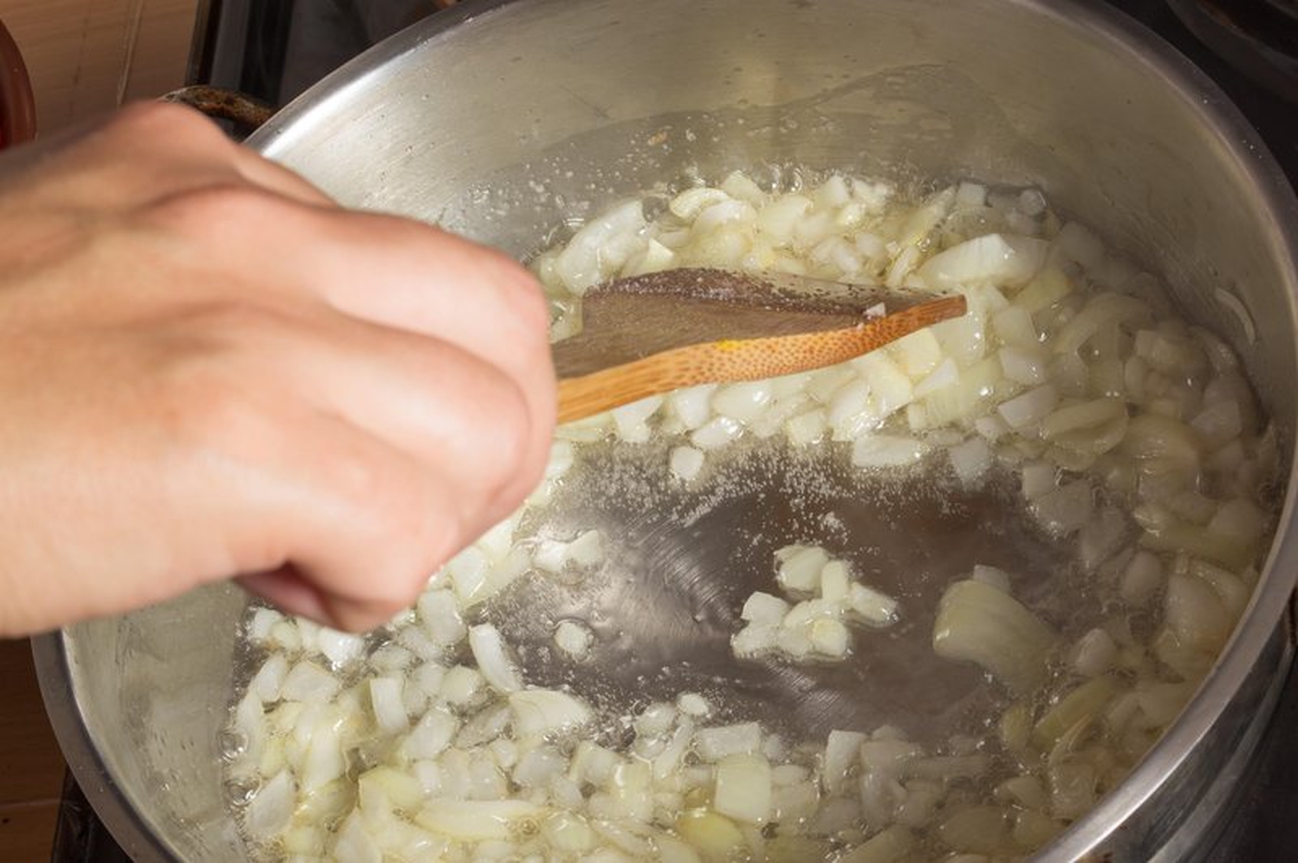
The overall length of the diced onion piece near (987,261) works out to 3 cm.
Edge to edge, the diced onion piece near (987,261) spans 1 cm.
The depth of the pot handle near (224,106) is 48 cm.
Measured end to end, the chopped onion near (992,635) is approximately 3 cm.
